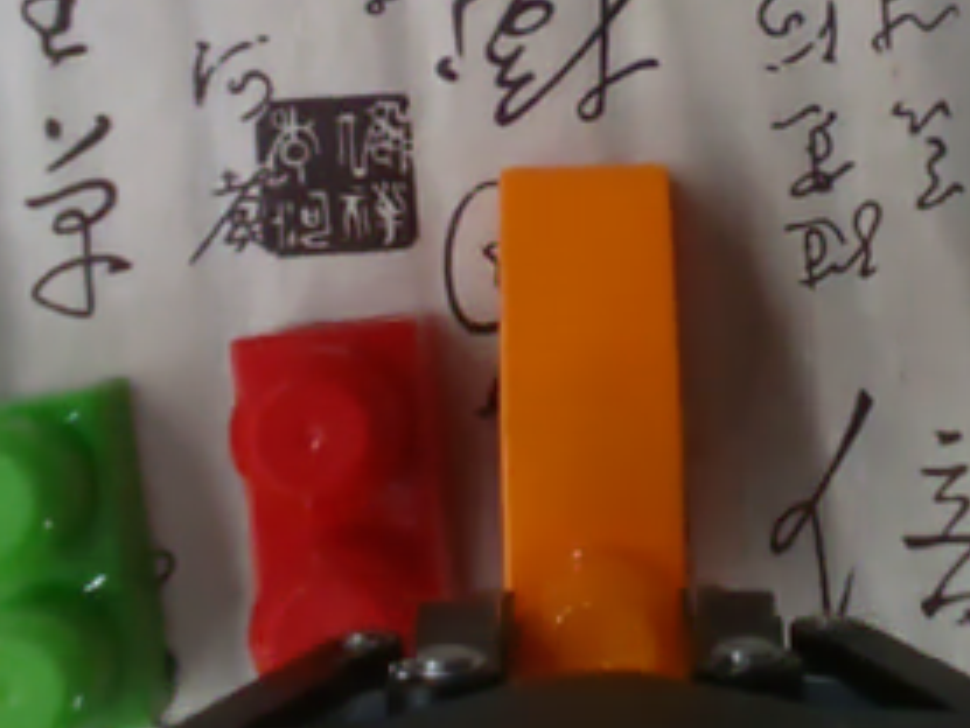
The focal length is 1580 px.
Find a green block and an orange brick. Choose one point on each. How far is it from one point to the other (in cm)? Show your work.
Green block: at (33, 533), depth ≈ 26.5 cm
Orange brick: at (586, 246), depth ≈ 27.8 cm
Offset across the image ≈ 10.3 cm
Depth offset = 27.8 - 26.5 = 1.3 cm
Total distance = √(offset across the image² + depth offset²) = √(10.3² + 1.3²) = 10.4 cm
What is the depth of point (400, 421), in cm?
25.8
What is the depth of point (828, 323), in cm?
30.8
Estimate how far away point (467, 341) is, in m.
0.306
